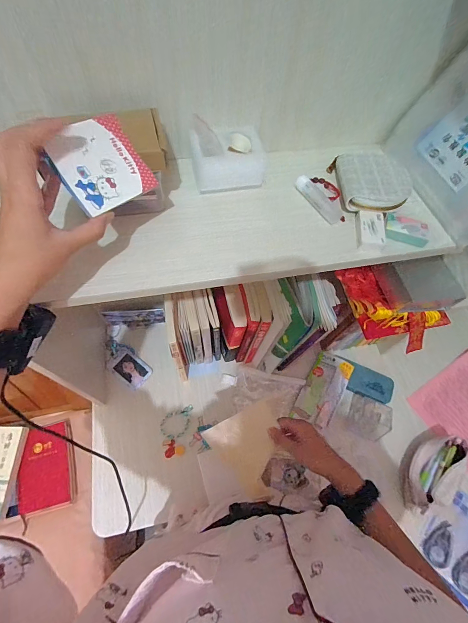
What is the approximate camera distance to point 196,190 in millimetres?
423

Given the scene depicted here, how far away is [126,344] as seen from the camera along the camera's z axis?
81.6 centimetres

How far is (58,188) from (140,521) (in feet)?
2.14

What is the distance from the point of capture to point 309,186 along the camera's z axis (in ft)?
1.36

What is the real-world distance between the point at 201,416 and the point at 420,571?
0.48 m

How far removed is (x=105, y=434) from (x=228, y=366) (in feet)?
1.09

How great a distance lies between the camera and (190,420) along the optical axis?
0.74 meters

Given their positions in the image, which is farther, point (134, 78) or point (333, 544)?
point (134, 78)

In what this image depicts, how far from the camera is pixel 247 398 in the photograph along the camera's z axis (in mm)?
766

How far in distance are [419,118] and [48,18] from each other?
0.47 m

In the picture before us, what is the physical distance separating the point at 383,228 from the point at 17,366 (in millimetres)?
447

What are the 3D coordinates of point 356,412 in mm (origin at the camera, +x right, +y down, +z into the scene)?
(291, 239, 722)

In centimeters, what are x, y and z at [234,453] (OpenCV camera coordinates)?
(0.0, 22.8, 49.0)

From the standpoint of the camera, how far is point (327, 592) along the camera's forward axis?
218 mm

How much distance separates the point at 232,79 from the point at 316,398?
660mm

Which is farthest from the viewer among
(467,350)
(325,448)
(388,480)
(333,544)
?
(467,350)

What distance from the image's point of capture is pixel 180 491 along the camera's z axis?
0.66 m

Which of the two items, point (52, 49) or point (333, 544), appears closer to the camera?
point (333, 544)

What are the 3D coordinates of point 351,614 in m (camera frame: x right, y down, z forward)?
(0.078, 0.200, 0.201)

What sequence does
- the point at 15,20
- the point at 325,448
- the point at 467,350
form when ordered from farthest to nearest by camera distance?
1. the point at 467,350
2. the point at 325,448
3. the point at 15,20

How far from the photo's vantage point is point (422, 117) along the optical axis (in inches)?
17.06

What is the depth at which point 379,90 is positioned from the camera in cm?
42.6

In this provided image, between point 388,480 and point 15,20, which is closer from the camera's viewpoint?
point 15,20
